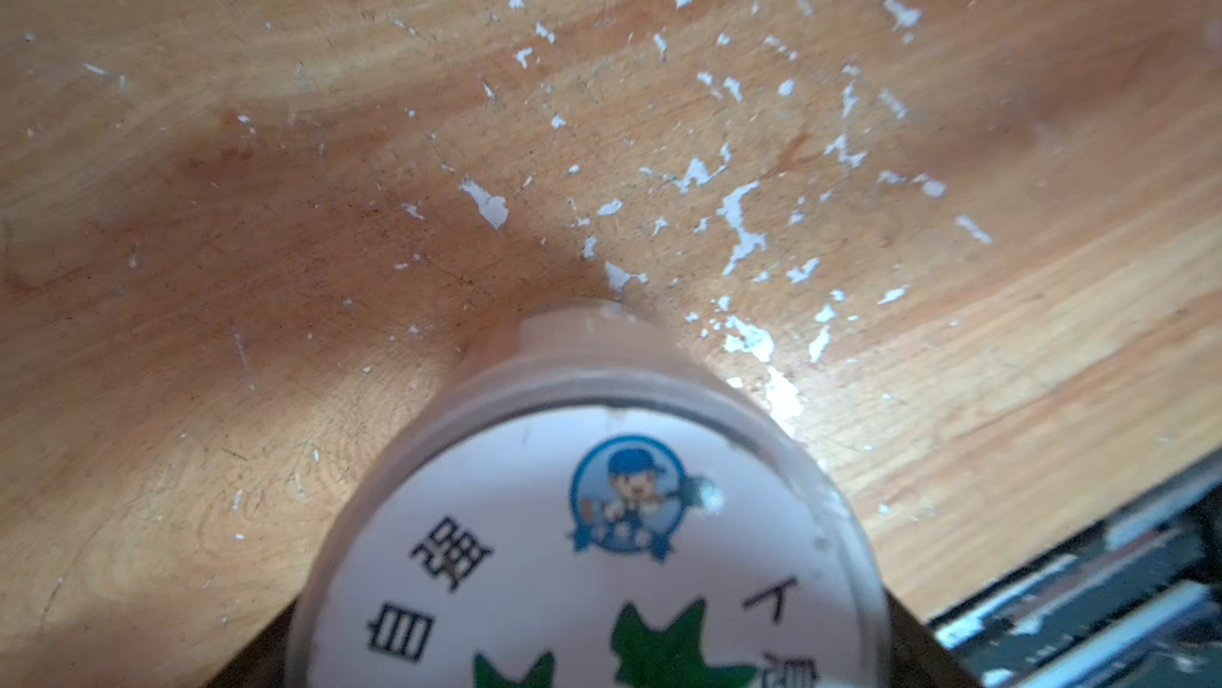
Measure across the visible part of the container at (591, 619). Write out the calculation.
Real size ~ 7.7 cm
Edge pixels: (327, 537), (864, 537)
Size in pixels = 864 - 327 = 537 px
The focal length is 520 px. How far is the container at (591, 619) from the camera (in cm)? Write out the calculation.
Depth = focal length * real size / size in pixels = 520 * 7.7 / 537 = 7.5 cm
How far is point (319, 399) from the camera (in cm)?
17.5
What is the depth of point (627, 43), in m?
0.185
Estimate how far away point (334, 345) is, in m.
0.175
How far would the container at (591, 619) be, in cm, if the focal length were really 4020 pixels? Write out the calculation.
Depth = focal length * real size / size in pixels = 4020 * 7.7 / 537 = 57.6 cm
